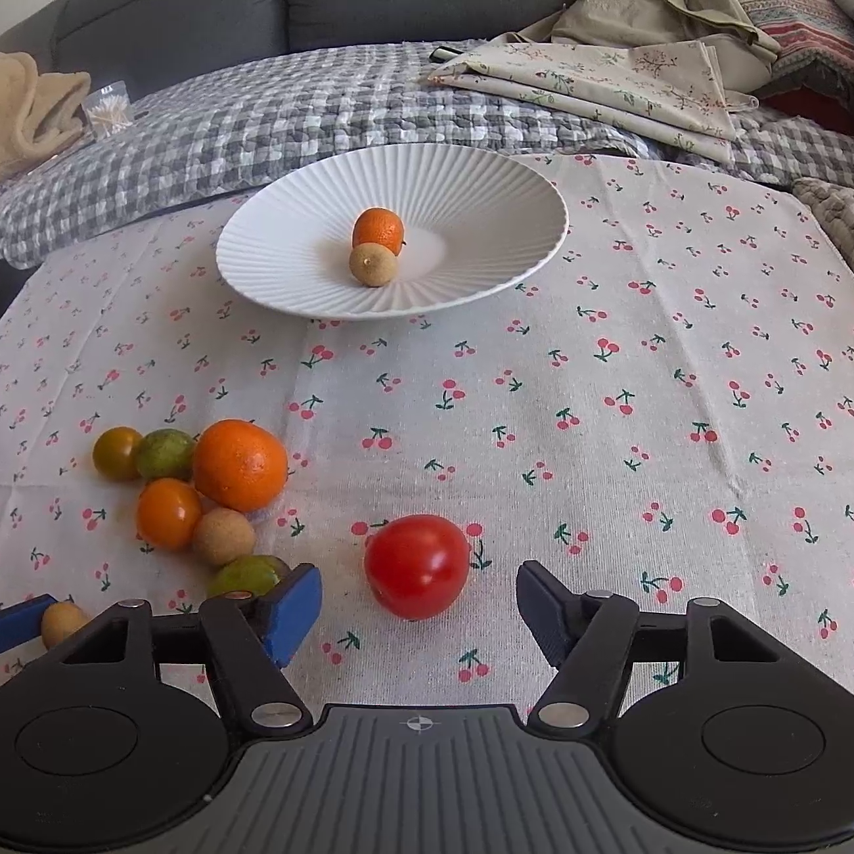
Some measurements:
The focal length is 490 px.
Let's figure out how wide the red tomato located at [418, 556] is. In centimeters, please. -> Maybe 3.7 cm.
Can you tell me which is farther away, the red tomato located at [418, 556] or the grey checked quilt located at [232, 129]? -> I think the grey checked quilt.
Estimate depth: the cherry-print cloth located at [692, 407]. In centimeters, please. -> Close to 21.7 cm.
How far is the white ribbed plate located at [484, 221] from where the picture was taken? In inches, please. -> Maybe 11.5 in.
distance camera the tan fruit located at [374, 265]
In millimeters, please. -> 258 mm.
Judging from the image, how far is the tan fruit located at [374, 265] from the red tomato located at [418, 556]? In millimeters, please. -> Estimated: 172 mm.
